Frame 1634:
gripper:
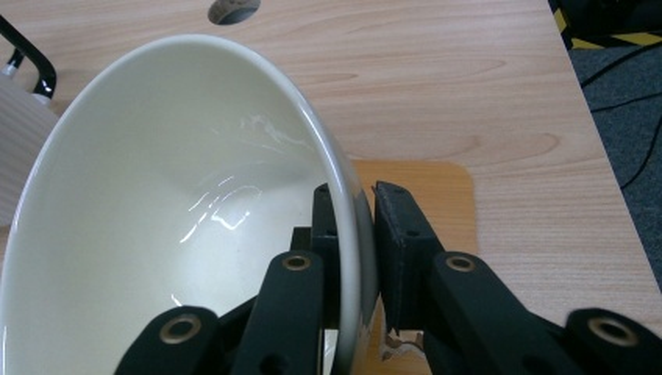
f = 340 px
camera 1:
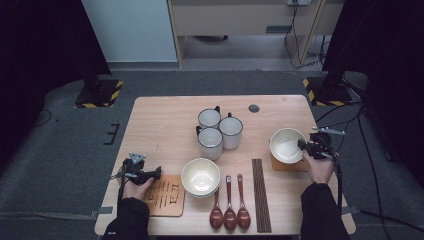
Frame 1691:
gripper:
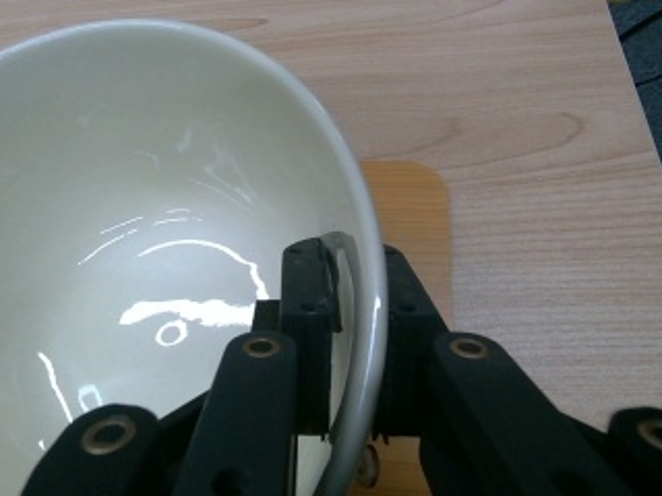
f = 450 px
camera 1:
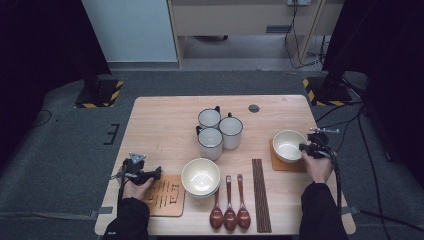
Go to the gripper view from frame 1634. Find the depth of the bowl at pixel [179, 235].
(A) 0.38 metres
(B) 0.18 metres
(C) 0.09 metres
B
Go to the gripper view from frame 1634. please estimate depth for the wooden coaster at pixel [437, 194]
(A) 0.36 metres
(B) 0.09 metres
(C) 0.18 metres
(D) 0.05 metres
C
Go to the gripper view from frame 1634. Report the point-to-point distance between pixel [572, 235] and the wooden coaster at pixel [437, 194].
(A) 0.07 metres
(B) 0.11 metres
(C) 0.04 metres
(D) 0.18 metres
A
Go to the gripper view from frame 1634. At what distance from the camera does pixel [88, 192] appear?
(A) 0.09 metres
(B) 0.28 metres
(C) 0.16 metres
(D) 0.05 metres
C
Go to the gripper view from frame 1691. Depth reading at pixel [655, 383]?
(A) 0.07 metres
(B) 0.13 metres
B
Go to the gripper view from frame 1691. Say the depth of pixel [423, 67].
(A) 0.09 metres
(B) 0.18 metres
B
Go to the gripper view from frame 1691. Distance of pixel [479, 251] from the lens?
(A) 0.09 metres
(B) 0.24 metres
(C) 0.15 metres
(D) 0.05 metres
C
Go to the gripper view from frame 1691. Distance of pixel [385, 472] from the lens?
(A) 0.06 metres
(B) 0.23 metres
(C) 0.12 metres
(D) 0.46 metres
C
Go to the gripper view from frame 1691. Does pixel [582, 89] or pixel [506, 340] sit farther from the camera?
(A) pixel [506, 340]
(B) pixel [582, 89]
B
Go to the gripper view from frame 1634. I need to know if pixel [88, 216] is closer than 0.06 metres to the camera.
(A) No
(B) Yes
A
